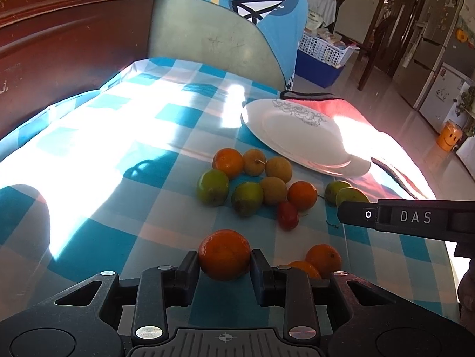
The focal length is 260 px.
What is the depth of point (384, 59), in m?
3.61
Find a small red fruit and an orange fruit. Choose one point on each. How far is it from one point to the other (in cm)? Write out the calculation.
Small red fruit: at (287, 214), depth ~ 23.5 cm
Orange fruit: at (225, 251), depth ~ 14.1 cm
Difference across the image ~ 5.8 cm
Depth difference = 23.5 - 14.1 = 9.4 cm
Total distance = sqrt(difference across the image**2 + depth difference**2) = sqrt(5.8**2 + 9.4**2) = 11.0 cm
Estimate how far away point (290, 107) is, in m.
0.43
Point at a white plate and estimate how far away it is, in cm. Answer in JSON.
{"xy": [303, 135], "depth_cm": 38.0}
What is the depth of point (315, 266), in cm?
19.3
